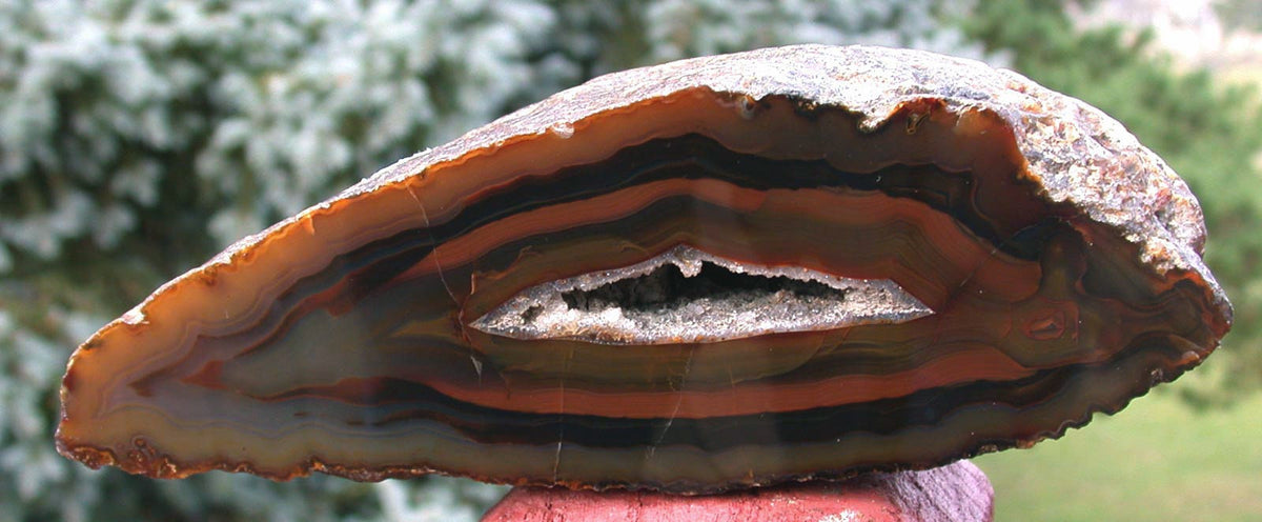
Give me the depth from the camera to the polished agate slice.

Its depth is about 186 millimeters.

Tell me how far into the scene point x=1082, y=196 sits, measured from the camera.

170 millimeters from the camera.

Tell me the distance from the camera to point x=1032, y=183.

About 168 millimeters.

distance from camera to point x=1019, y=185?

169 millimeters from the camera.

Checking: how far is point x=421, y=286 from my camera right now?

Its depth is about 177 millimeters.

